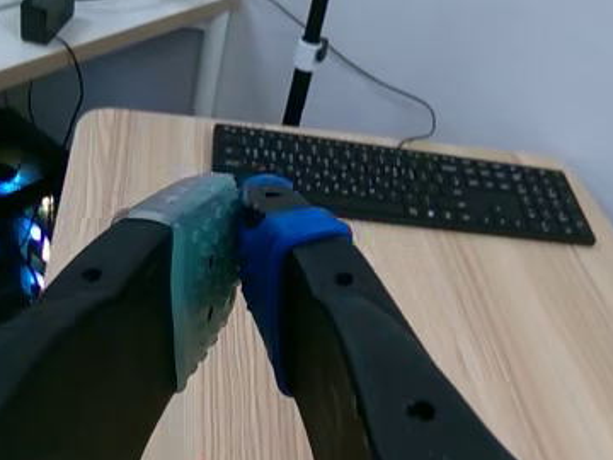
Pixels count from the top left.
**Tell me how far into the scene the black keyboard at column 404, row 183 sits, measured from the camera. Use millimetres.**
Approximately 704 millimetres.

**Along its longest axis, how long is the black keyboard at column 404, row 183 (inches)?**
I'd say 16.0 inches.

